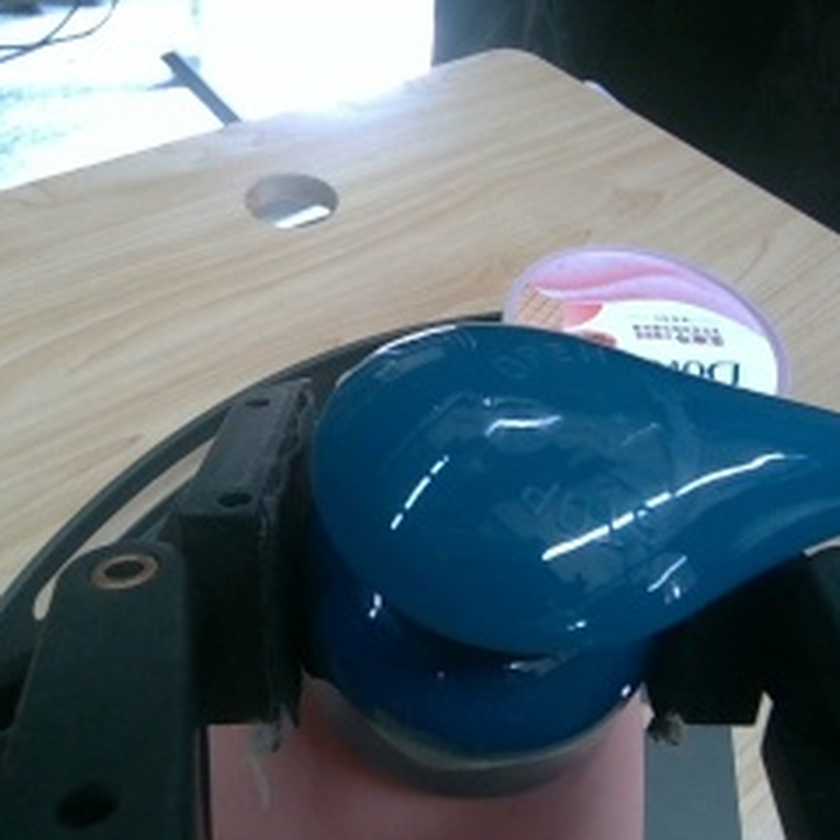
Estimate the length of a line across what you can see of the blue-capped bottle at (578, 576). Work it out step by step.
Real size ≈ 4.2 cm
Opposite edges: (528, 753), (640, 363)
Size in pixels = √((640 − 528)² + (753 − 363)²) = 406 px
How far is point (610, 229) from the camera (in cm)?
41.8
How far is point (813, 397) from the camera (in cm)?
34.5
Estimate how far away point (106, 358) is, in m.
0.33
